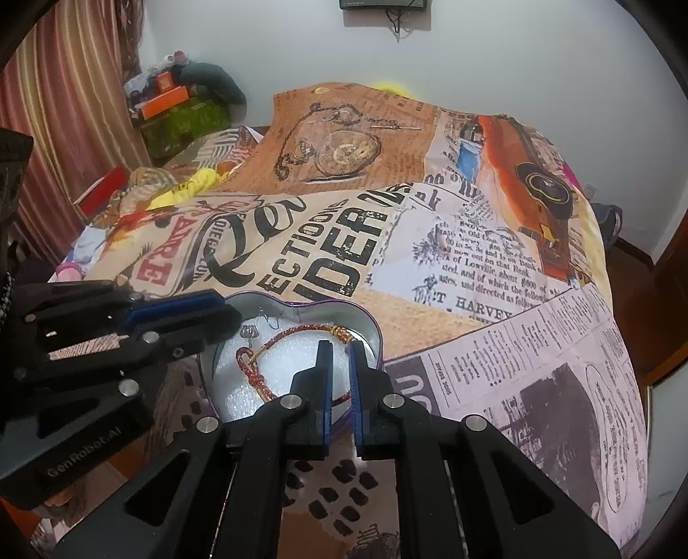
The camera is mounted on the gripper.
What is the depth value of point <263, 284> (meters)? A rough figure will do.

About 0.20 m

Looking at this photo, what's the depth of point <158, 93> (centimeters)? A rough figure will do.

About 92 cm

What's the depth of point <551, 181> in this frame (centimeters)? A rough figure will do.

About 39 cm

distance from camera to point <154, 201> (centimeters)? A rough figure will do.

About 49 cm

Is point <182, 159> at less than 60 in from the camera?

Yes

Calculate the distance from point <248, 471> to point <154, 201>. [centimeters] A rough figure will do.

About 64 cm

